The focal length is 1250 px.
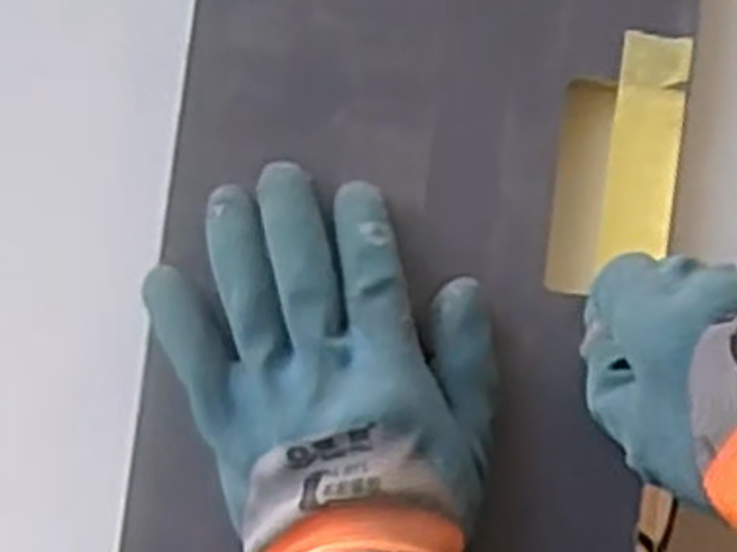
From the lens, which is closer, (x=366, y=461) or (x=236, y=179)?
(x=366, y=461)

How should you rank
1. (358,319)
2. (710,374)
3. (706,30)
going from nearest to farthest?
(710,374)
(358,319)
(706,30)

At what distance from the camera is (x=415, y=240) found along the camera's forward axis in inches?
19.71

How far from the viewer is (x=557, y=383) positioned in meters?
0.502

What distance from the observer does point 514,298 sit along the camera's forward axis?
50.1cm

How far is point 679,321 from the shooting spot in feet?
1.404

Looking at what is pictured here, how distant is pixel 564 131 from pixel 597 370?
0.102 meters

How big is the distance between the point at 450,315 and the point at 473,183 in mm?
58

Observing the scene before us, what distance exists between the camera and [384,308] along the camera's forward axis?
46.7 centimetres

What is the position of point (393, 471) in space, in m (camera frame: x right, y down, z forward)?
(0.009, 0.071, 0.455)

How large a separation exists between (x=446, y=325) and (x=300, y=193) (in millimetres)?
77

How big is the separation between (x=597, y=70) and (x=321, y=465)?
0.196 metres

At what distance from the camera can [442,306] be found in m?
0.486

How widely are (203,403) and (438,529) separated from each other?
10.2cm

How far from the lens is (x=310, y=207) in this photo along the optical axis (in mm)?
489

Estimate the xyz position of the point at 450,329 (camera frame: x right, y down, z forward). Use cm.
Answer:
(3.2, 2.1, 48.3)

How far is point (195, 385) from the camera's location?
18.96 inches

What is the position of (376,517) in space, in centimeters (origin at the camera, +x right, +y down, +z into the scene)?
(0.3, 8.9, 45.9)

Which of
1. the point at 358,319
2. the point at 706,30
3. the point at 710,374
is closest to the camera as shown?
the point at 710,374

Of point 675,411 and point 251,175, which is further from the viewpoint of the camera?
point 251,175

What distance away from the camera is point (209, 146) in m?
0.503

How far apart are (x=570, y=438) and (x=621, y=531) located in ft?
0.146

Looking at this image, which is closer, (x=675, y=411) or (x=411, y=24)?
(x=675, y=411)
